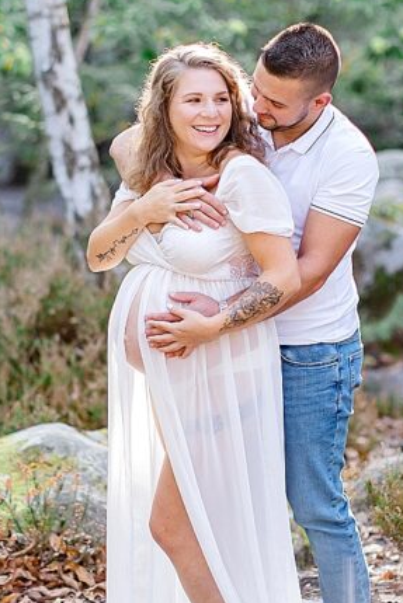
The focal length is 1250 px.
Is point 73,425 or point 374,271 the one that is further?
point 374,271

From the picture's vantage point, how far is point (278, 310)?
3.93 metres

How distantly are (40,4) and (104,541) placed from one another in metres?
3.57

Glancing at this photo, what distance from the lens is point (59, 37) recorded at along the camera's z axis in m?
7.83

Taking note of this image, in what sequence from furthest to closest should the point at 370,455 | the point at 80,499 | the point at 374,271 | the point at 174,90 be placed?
the point at 374,271, the point at 370,455, the point at 80,499, the point at 174,90

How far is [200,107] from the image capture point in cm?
396

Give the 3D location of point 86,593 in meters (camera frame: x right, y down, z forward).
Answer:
(-0.50, 1.27, 5.46)

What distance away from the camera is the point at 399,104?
14.5 meters

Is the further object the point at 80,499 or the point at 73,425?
the point at 73,425

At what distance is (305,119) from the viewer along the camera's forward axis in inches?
158

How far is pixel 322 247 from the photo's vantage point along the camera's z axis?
393cm

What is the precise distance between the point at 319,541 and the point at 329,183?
49.8 inches

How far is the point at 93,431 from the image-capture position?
23.5 ft

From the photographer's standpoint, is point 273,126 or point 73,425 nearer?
point 273,126

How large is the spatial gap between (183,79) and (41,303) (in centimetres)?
442

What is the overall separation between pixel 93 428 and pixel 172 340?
140 inches

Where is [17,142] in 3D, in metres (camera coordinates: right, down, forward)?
(-2.19, -1.90, 14.88)

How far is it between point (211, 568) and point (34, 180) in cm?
989

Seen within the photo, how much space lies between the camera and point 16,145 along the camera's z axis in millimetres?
15008

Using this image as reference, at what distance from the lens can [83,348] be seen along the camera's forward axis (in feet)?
26.4

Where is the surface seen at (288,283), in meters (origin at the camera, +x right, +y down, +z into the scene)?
(0.27, -0.06, 3.88)

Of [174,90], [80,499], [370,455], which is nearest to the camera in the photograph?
[174,90]

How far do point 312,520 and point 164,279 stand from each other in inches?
39.0
